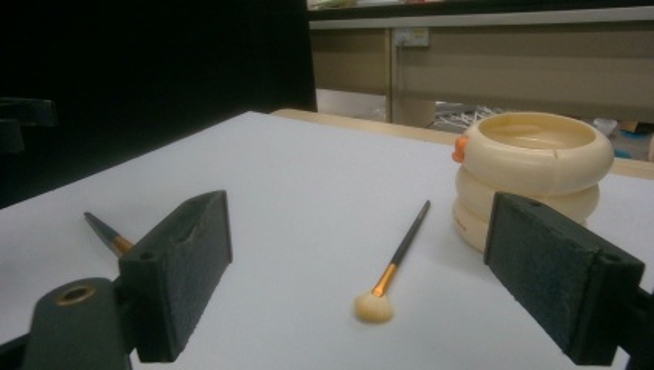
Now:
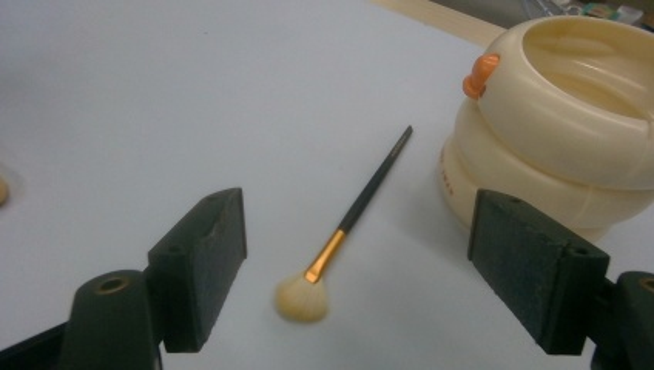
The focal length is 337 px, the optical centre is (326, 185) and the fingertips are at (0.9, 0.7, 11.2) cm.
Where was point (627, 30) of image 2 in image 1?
[544, 116]
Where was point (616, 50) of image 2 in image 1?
[542, 128]
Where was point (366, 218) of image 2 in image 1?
[410, 257]
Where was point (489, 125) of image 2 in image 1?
[474, 174]
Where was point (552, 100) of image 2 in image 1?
[507, 152]
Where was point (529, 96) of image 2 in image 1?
[492, 153]
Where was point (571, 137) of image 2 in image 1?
[520, 167]
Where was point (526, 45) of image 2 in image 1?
[484, 131]
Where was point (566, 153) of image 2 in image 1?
[521, 177]
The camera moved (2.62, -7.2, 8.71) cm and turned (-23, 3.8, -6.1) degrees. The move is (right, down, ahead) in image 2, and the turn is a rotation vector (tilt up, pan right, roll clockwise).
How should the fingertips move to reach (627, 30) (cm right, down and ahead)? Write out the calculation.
Match in image 1: (544, 116)
Lens distortion: small
With the camera's turn undone = (544, 116) rotated by (23, -3.8, 6.1) degrees = (560, -12)
Shift in x = 560 − 627 = -67 px
Pixels from centre = 560 − 326 = 234 px
Depth = (focal length × move right − pixels from centre × move ahead) ÷ shift = (337 × 2.62 − 234 × 8.71) ÷ (-67) = (882.94 − 2038.14) ÷ (-67) = -1155.2 ÷ (-67) = 17.2 cm
Right of the camera ≈ 15.5 cm
Down from the camera ≈ -8.1 cm
From the fingertips = (right, down, depth) − fingertips = (15.5, -8.1, 17.2) − (0.9, 0.7, 11.2) = (14.6, -8.8, 6.0) cm
Between the fingers? no
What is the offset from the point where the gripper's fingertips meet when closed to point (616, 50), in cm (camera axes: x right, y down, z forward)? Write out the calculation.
Match in image 1: (542, 128)
Lens distortion: small
With the camera's turn undone = (542, 128) rotated by (23, -3.8, 6.1) degrees = (553, 3)
Shift in x = 553 − 616 = -63 px
Pixels from centre = 553 − 326 = 227 px
Depth = (focal length × move right − pixels from centre × move ahead) ÷ shift = (337 × 2.62 − 227 × 8.71) ÷ (-63) = (882.94 − 1977.17) ÷ (-63) = -1094.23 ÷ (-63) = 17.4 cm
Right of the camera ≈ 15.1 cm
Down from the camera ≈ -7.1 cm
From the fingertips = (right, down, depth) − fingertips = (15.1, -7.1, 17.4) − (0.9, 0.7, 11.2) = (14.2, -7.8, 6.2) cm
Between the fingers? no
